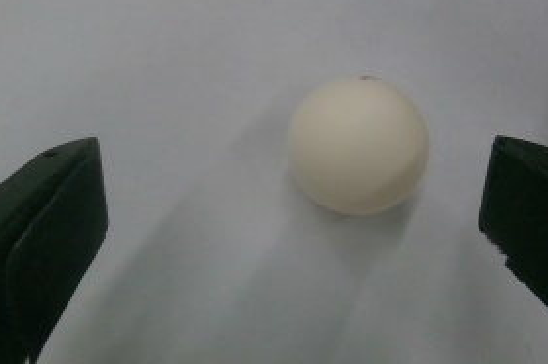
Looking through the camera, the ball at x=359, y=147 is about 10.8 cm away.
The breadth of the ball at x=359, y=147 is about 3.8 cm.
